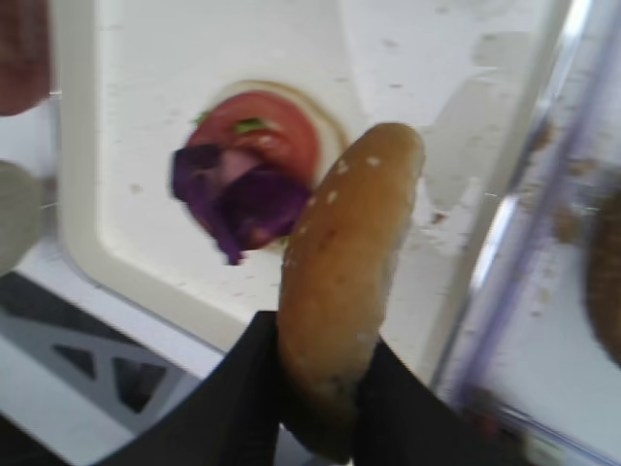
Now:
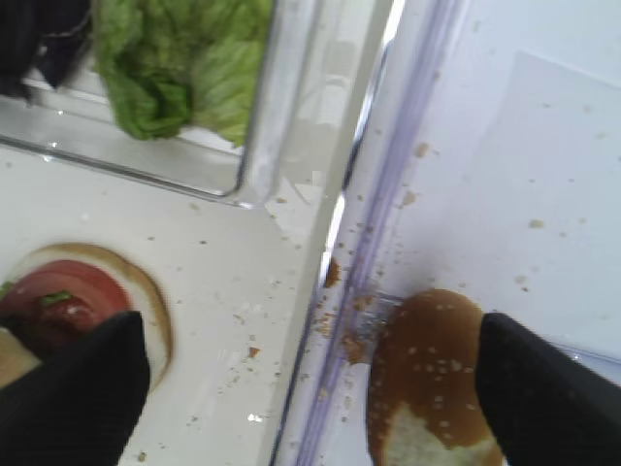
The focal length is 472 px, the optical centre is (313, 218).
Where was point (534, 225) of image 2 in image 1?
out of view
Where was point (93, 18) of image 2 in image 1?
out of view
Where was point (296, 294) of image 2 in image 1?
[496, 154]
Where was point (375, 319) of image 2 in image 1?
[592, 192]
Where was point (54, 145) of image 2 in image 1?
out of view
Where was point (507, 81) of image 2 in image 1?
out of view
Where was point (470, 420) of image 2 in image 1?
out of view
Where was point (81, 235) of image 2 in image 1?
[276, 73]
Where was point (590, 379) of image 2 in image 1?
on the gripper
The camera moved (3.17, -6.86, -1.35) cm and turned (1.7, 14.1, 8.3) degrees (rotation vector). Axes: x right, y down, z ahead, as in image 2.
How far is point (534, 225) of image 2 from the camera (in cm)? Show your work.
In image 1: out of view, so can't triangulate
Depth by eye ≈ 21.5 cm
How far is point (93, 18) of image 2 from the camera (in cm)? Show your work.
In image 1: out of view, so can't triangulate
Depth by eye ≈ 19.0 cm
